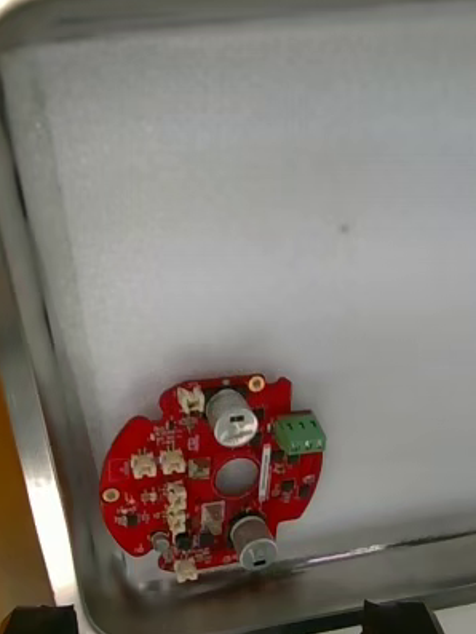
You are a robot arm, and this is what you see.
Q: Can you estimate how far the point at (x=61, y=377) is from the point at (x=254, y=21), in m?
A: About 0.135 m, straight-line.
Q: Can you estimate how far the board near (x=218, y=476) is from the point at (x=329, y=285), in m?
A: About 0.087 m, straight-line.
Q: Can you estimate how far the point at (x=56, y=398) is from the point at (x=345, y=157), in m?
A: About 0.131 m, straight-line.
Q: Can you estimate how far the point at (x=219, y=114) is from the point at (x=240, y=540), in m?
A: About 0.162 m, straight-line.
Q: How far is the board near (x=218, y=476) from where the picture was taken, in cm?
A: The depth is 24.8 cm.
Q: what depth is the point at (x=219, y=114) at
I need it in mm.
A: Estimated at 204 mm.
